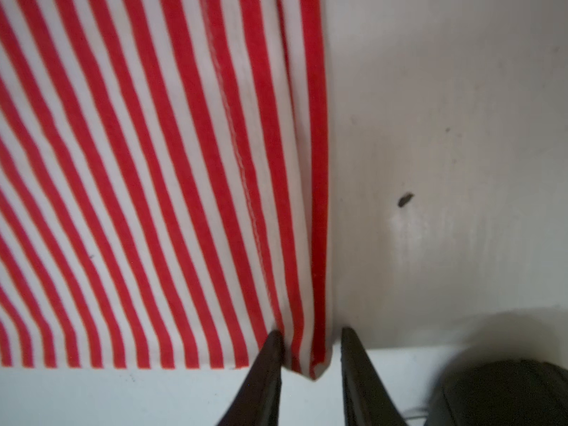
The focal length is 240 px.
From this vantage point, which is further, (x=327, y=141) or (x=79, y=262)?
(x=79, y=262)

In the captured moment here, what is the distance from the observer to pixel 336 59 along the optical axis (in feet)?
0.206

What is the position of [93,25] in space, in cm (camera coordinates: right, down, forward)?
(-4.8, -4.5, 6.5)

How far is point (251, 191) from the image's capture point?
2.98 inches

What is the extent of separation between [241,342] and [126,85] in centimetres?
9.1

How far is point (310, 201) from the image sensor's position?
7.5cm

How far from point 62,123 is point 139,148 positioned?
2.2cm

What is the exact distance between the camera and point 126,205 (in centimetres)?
8.4

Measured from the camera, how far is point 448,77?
0.061 metres

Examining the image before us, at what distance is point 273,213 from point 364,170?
3.1 centimetres

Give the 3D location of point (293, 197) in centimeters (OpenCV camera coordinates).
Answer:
(0.3, -0.5, 7.4)

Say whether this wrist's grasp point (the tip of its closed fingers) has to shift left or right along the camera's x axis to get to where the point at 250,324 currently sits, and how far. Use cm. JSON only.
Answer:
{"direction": "left", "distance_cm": 2.2}

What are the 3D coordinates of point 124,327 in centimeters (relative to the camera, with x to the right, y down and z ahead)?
(-6.4, 4.3, 10.4)

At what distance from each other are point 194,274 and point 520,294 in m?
0.120

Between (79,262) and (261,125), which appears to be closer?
(261,125)

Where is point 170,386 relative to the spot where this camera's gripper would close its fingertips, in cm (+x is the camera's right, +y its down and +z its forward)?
(-6.0, 2.3, 1.8)

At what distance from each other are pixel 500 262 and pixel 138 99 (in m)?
0.126

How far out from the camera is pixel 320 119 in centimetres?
6.7

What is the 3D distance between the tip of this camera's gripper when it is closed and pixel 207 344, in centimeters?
4.2

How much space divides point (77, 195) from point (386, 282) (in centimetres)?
10.8

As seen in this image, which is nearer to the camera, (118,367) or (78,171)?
(78,171)

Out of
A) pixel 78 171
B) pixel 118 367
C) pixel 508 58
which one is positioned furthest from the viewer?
pixel 118 367

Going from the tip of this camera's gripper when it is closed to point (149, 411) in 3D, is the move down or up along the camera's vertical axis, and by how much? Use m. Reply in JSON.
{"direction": "down", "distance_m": 0.038}

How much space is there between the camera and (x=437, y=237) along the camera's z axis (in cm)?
7.7

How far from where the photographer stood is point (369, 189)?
7.4 centimetres

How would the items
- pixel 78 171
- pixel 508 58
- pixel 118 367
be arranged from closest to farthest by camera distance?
pixel 508 58 < pixel 78 171 < pixel 118 367

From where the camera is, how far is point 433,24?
0.189 feet
